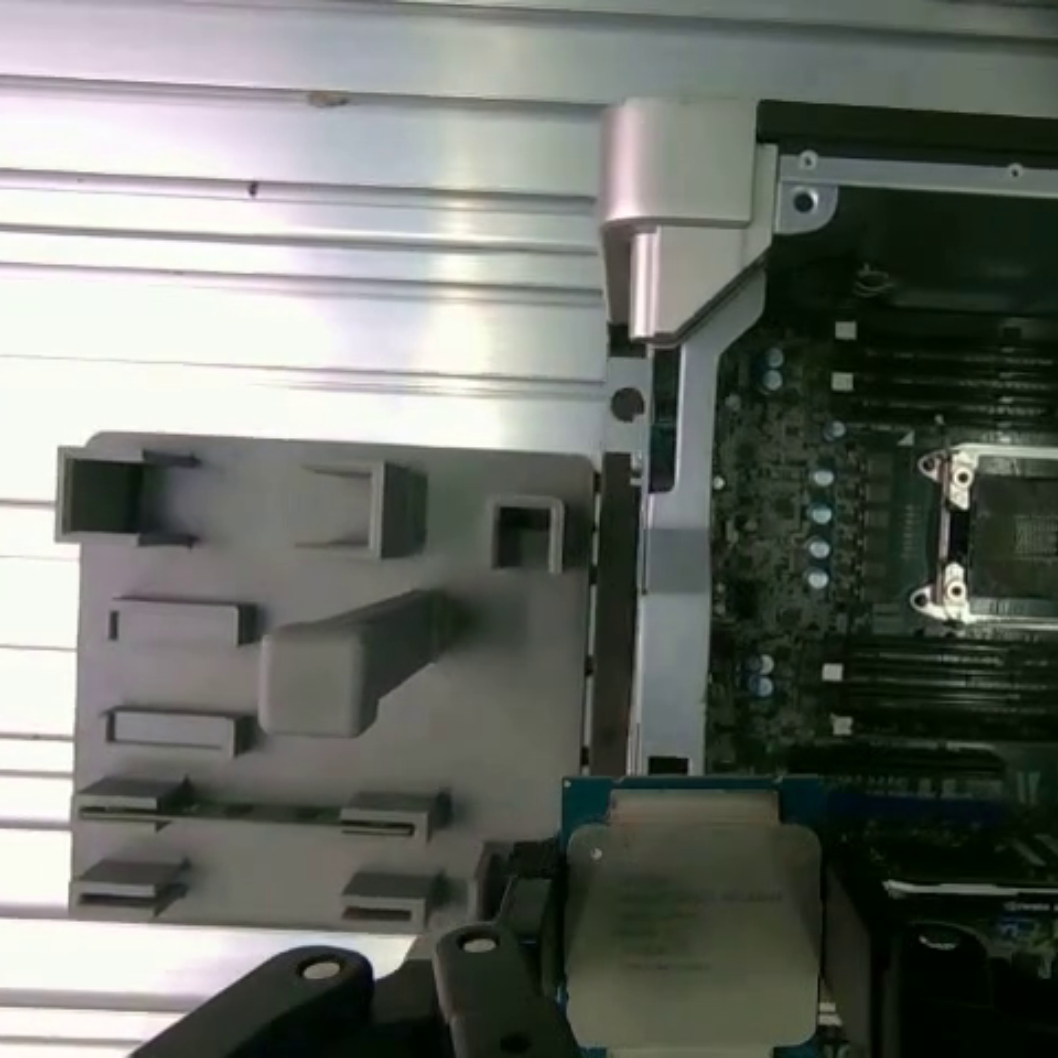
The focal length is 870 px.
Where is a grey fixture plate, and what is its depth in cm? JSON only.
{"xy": [225, 554], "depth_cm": 36.9}
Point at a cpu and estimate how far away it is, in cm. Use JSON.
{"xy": [686, 922], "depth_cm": 14.1}
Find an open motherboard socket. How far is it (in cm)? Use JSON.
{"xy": [1037, 532], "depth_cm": 36.0}
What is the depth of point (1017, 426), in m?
0.359
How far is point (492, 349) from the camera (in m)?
0.375
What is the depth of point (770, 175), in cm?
20.9
